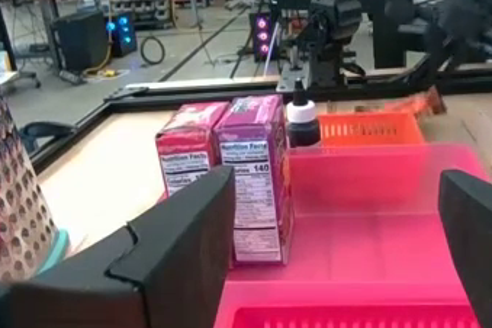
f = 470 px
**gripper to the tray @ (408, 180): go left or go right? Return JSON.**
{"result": "right"}

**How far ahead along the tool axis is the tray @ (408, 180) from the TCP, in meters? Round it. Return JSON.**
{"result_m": 0.31}

